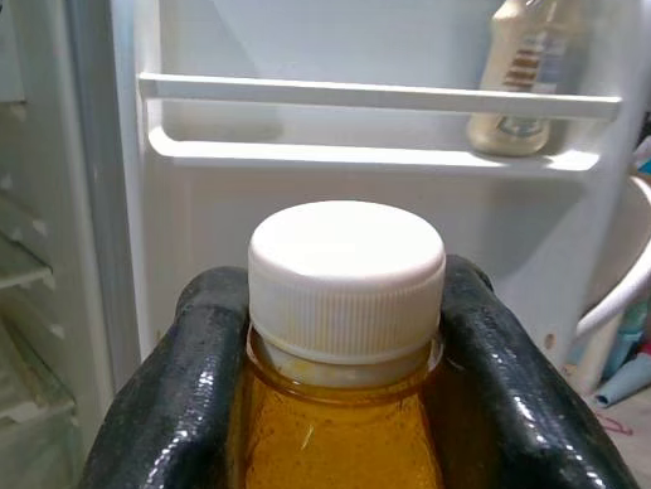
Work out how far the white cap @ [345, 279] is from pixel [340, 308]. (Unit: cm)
0.4

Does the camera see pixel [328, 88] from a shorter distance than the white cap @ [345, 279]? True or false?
False.

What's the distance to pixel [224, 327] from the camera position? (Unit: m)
0.070

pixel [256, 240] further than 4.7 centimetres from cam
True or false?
True.

